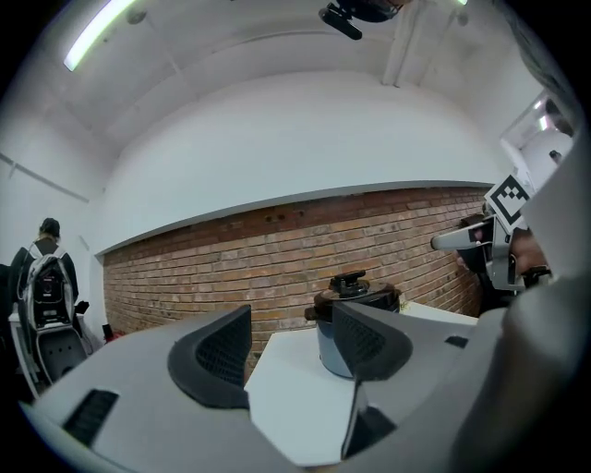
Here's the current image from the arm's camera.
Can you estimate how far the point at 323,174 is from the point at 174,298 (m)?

1.234 m

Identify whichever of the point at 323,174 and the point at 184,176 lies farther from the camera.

the point at 184,176

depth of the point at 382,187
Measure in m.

0.694 m

